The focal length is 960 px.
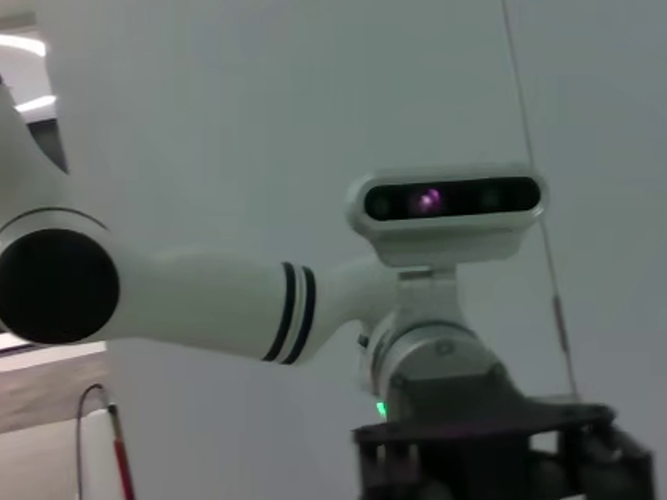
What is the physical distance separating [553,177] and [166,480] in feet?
1.289

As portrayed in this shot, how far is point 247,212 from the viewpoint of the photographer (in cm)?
78.0

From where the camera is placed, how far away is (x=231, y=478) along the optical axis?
2.602ft

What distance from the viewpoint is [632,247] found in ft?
2.463

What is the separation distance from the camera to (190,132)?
0.779 m

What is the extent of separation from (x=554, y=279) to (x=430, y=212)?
33.2 centimetres

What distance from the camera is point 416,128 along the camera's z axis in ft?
2.482

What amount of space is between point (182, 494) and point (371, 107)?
34.5 cm

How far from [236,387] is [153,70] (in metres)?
0.262

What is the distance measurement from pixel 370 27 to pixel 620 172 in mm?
228

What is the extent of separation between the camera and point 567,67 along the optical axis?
2.422ft

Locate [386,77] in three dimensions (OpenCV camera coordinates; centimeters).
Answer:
(4.1, -13.7, 75.5)

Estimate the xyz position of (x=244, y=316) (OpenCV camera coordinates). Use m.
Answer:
(-0.047, 0.035, 0.522)

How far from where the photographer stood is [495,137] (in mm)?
751

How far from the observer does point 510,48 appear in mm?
741

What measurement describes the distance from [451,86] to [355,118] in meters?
0.080

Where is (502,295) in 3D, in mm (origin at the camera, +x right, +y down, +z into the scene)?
(135, 37, 767)

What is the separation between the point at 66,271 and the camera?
47.8 centimetres
